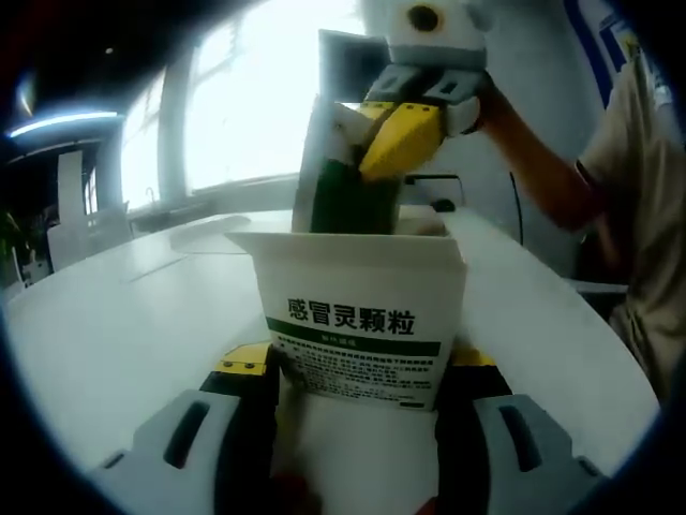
Please tell me the depth of the spot at pixel column 476, row 273 as seen from the camera. (in mm) Digits only.
246
Please tell me the depth of the spot at pixel column 283, row 435 as seen from the camera. (in mm) Digits only.
84
Please tell me the depth of the spot at pixel column 295, row 396 as seen from the camera. (in mm) Digits only.
110
Please tell me the depth of the spot at pixel column 495, row 355 as seen from the camera. (in mm) Digits only.
122
What distance is there between the spot at pixel column 495, row 355 and the spot at pixel column 283, row 435 in mm? Digits only.
139
